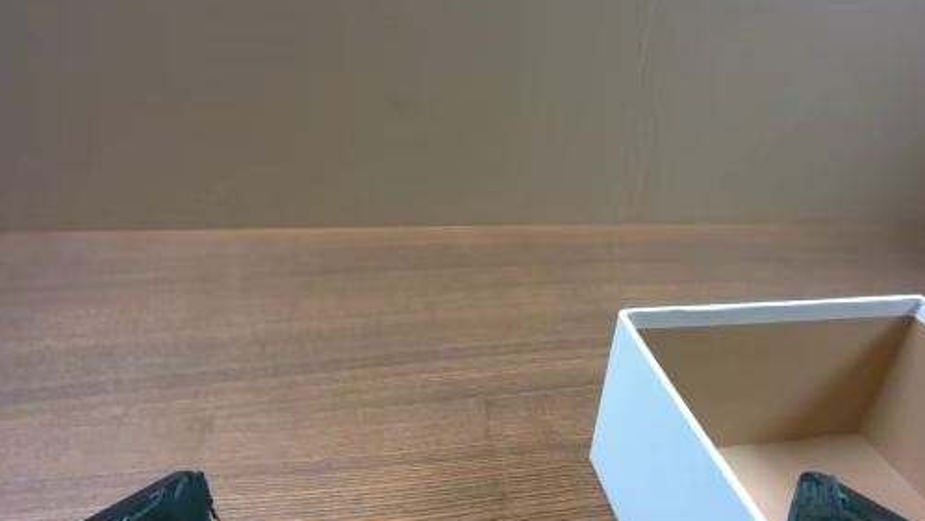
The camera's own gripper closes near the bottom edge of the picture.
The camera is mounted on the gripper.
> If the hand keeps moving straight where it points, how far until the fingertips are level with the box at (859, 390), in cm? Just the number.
22.8
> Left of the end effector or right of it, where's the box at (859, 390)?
right
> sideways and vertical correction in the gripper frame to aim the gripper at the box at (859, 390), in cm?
21.6 to the right, 14.2 down
